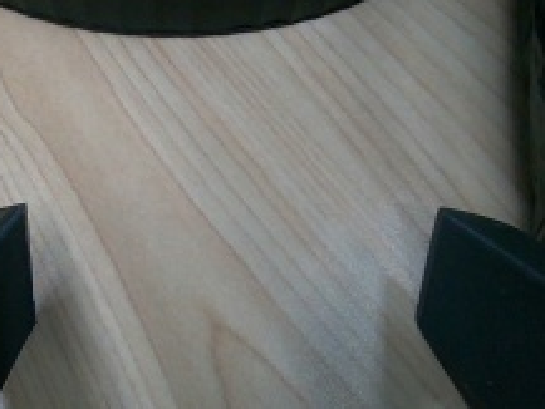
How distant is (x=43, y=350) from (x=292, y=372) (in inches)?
1.83

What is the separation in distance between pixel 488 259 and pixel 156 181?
0.217ft

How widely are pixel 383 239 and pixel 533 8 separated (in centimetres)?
6.9

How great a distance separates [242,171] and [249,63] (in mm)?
32

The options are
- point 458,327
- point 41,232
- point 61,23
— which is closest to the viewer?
point 458,327

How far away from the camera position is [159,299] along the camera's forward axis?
0.343ft

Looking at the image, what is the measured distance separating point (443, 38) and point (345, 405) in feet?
0.319

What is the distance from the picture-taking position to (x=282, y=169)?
0.123 m

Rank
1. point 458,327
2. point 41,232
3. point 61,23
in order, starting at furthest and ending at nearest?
point 61,23, point 41,232, point 458,327

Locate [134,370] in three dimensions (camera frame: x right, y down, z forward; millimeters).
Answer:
(-25, 31, 97)

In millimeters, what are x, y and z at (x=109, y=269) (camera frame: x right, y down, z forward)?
(-33, 13, 106)

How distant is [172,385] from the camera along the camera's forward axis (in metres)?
0.097

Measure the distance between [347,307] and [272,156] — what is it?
0.037m

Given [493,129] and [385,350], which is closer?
[385,350]

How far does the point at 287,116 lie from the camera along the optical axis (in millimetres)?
131

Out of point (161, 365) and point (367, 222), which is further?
point (367, 222)

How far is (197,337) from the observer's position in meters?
0.102

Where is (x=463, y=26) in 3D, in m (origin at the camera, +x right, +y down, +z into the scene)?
(0.048, -0.046, 0.153)

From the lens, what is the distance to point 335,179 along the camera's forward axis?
0.124 m

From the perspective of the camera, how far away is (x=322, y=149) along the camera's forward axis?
0.127m

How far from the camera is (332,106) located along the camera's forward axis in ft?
0.440

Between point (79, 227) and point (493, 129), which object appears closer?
point (79, 227)

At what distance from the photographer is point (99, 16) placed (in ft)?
0.432
